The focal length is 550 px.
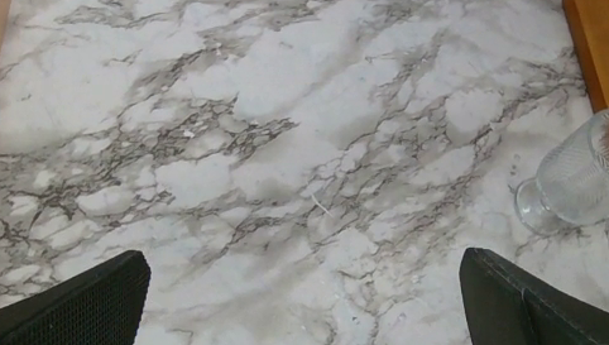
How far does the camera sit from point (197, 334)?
38.3cm

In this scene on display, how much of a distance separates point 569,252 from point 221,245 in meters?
0.301

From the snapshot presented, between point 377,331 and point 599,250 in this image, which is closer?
point 377,331

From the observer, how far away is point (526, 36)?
577 millimetres

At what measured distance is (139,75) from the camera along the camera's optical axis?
1.529ft

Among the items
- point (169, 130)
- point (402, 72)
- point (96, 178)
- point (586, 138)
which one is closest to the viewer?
point (586, 138)

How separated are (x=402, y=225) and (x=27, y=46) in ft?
1.118

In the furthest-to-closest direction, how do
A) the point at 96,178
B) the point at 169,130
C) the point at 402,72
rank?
the point at 402,72
the point at 169,130
the point at 96,178

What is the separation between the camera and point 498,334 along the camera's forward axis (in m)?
0.116

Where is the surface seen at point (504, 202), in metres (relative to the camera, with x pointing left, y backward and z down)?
(-0.179, -0.479, 0.027)

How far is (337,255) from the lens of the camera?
42.8 centimetres

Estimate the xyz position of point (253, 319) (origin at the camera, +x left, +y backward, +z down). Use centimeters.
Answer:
(3.7, -39.5, 10.6)

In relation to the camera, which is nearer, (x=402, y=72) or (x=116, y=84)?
(x=116, y=84)

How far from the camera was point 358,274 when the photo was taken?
0.424m

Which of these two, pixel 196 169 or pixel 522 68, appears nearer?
pixel 196 169

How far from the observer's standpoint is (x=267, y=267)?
41.3cm

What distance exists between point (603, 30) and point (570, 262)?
0.882ft

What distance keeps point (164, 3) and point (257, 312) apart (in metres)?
0.291

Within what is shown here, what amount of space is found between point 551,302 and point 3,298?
0.373m

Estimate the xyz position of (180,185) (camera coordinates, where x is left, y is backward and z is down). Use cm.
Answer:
(9.6, -43.0, 1.0)

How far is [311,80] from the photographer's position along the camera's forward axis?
498mm

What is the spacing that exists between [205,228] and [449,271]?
198mm

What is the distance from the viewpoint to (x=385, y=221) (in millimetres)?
449
